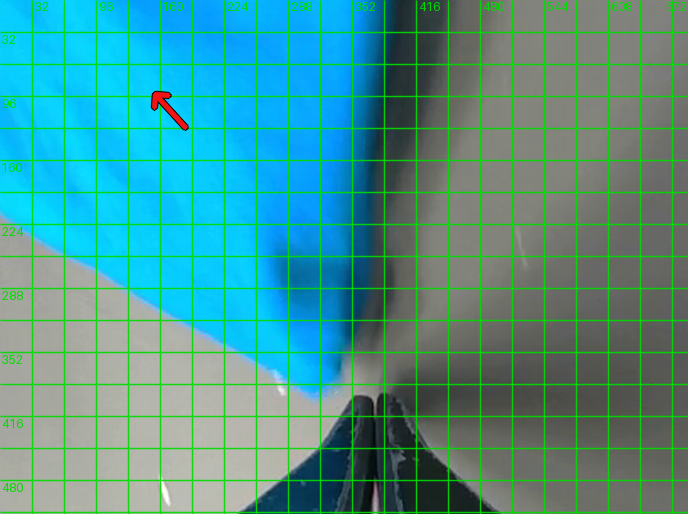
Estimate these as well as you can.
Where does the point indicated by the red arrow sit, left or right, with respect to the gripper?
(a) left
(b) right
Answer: (a) left
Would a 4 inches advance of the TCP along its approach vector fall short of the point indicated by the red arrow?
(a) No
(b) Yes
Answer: (a) No
